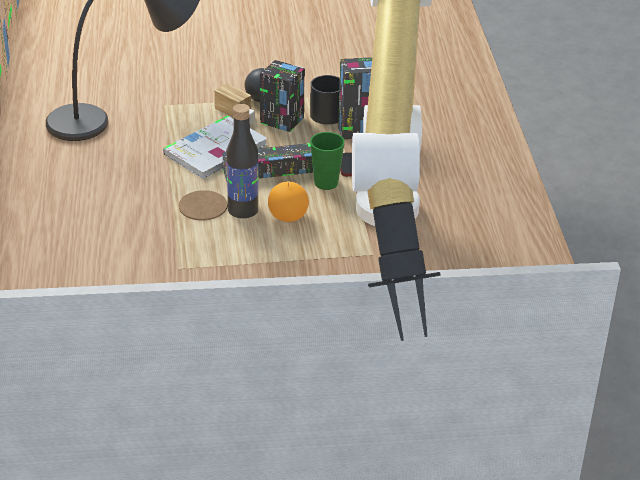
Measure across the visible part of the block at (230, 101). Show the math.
Physical size ≈ 5.8 cm
Endpoints: (225, 113), (237, 89)
Apparent size = √((237 - 225)² + (113 - 89)²) = 27 px
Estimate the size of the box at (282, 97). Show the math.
Physical size ≈ 14.0 cm
Endpoints: (282, 62), (282, 129)
Apparent size = 129 - 62 = 67 px
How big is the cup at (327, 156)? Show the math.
Physical size ≈ 11.3 cm
Endpoints: (327, 132), (327, 189)
Apparent size = 189 - 132 = 57 px
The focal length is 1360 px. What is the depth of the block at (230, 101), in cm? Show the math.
Depth = focal length · physical size / apparent size = 1360 · 5.8 / 27 = 292.1 cm
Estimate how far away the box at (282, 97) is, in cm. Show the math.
Depth = focal length · physical size / apparent size = 1360 · 14.0 / 67 = 284.2 cm
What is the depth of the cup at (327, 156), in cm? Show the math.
Depth = focal length · physical size / apparent size = 1360 · 11.3 / 57 = 269.6 cm
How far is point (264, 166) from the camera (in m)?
2.714
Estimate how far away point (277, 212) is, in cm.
258.1
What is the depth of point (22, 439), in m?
2.398
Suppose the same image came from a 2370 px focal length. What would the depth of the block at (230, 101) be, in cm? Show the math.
Depth = focal length · physical size / apparent size = 2370 · 5.8 / 27 = 509.1 cm
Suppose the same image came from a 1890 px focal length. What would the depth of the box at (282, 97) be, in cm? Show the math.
Depth = focal length · physical size / apparent size = 1890 · 14.0 / 67 = 394.9 cm
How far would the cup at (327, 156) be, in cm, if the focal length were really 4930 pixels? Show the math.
Depth = focal length · physical size / apparent size = 4930 · 11.3 / 57 = 977.4 cm
